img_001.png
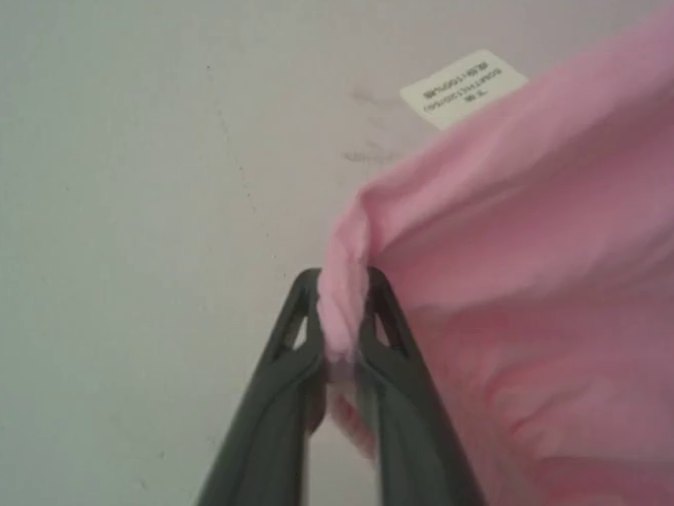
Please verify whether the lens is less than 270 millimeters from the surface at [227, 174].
yes
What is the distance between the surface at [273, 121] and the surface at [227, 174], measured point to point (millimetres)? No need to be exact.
~25 millimeters
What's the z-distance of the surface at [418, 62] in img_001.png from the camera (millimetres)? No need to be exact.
That's 183 millimeters.
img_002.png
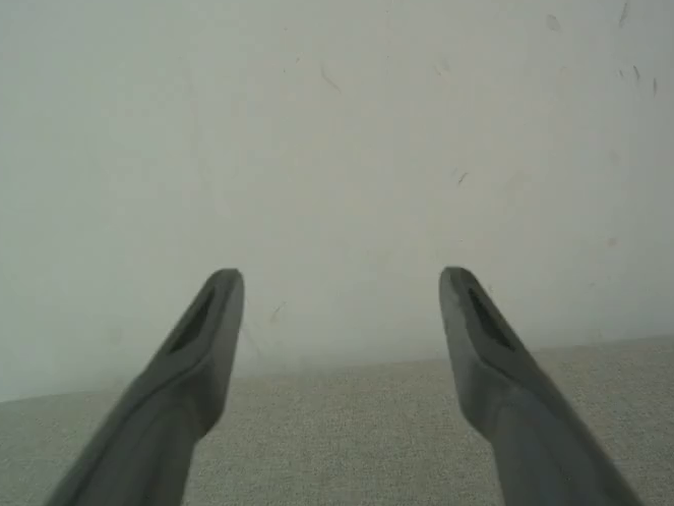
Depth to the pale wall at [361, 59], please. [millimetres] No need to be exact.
The camera is 421 millimeters from the pale wall at [361, 59].
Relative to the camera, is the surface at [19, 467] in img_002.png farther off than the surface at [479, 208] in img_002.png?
no
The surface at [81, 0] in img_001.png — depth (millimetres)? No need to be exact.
155 millimeters from the camera.
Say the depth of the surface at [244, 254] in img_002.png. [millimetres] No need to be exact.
Roughly 510 millimeters from the viewpoint.
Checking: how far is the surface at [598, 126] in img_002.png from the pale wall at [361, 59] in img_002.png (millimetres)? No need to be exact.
Somewhere around 232 millimeters.
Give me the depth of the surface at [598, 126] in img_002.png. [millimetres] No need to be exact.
It's 448 millimeters away.
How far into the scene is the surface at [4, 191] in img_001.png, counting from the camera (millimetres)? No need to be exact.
The camera is 165 millimeters from the surface at [4, 191] in img_001.png.
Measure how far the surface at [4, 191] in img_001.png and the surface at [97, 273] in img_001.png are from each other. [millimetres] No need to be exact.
I'd say 40 millimeters.
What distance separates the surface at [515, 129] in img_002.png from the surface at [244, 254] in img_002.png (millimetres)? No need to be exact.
That's roughly 290 millimeters.
